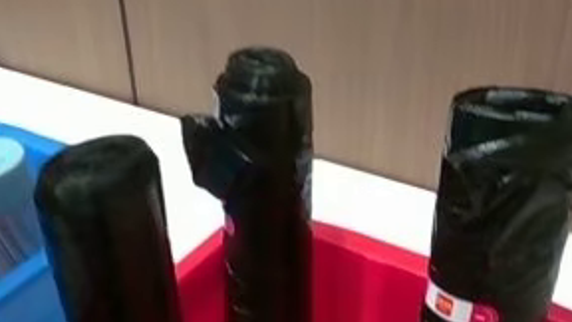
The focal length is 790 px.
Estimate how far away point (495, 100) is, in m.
0.26
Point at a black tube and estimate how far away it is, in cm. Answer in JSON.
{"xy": [513, 167], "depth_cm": 24.7}
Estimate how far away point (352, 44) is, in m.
0.50
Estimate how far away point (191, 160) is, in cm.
32.6
